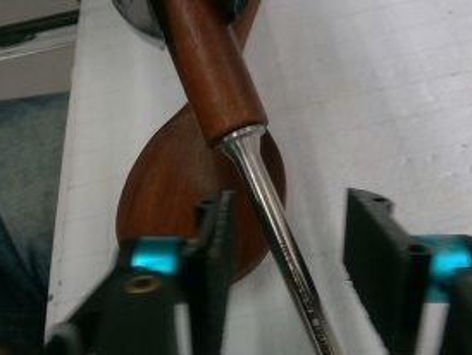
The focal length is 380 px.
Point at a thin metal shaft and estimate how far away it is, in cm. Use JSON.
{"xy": [240, 143], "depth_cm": 7.7}
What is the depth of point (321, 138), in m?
0.181
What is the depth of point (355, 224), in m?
0.092
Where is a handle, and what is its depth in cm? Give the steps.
Pixel: (224, 102)
Edges: (180, 76), (239, 53)
Size in pixels = √((239 - 180)² + (76 - 53)²) = 63 px
Actual size ≈ 1.6 cm
Distance = focal length × actual size / size in pixels = 380 × 1.6 / 63 = 9.7 cm
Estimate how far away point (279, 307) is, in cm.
14.9
